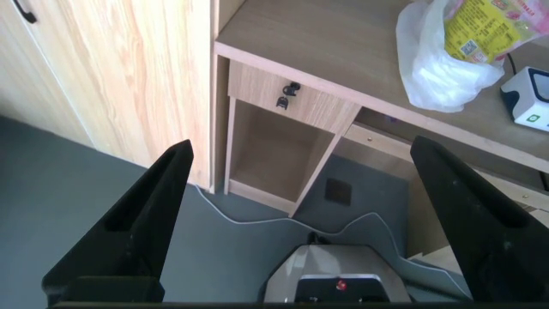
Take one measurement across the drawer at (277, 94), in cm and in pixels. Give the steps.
Real size ≈ 27.2 cm
Opposite edges: (229, 77), (352, 121)
Apparent size = √((352 - 229)² + (121 - 77)²) = 131 px
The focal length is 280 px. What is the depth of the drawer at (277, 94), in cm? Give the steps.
Distance = focal length × real size / apparent size = 280 × 27.2 / 131 = 58.1 cm
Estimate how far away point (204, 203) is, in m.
1.00
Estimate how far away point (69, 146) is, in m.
1.00
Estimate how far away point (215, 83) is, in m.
0.60
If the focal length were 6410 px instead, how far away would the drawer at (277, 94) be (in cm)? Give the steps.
Distance = focal length × real size / apparent size = 6410 × 27.2 / 131 = 1330.9 cm
